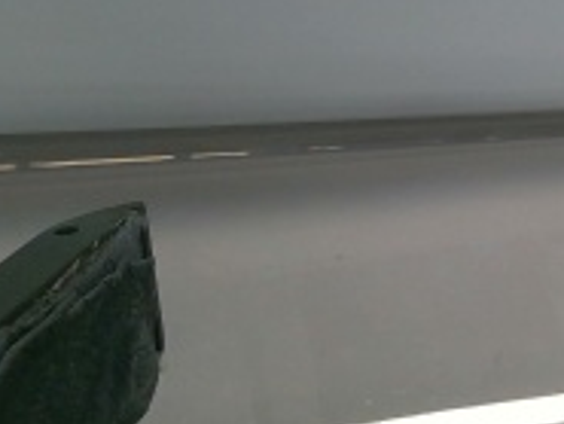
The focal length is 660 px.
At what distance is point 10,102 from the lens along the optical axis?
0.16 metres

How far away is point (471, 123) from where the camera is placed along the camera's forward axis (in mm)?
192

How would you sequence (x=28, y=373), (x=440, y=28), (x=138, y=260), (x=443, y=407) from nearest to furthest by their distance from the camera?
(x=28, y=373), (x=138, y=260), (x=443, y=407), (x=440, y=28)

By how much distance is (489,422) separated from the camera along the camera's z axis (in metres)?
0.14

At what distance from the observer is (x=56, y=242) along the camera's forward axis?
8.2cm

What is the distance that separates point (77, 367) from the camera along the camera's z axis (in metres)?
0.07

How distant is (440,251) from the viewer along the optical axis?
0.16 metres

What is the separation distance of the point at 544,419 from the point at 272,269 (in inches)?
2.74

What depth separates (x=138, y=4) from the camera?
141 mm

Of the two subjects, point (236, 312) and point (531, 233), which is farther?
point (531, 233)

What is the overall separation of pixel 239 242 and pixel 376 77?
0.06 m

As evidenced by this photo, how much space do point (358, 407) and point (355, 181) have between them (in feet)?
0.20

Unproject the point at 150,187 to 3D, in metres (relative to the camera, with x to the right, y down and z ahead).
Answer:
(-0.029, -0.006, 0.163)

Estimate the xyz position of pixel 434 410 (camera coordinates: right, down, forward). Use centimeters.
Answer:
(3.2, 4.2, 13.7)

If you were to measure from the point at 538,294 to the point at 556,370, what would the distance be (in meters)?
0.02

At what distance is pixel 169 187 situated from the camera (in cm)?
16.4

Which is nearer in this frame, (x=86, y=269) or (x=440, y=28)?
(x=86, y=269)

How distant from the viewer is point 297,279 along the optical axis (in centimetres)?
15.4

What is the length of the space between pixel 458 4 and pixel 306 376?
9.4 centimetres

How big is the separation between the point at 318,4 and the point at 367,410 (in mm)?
88

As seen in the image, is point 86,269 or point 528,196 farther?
point 528,196

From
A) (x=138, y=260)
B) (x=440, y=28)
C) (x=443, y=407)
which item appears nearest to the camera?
(x=138, y=260)

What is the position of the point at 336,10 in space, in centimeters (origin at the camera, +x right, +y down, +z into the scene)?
(1.3, -4.5, 15.0)
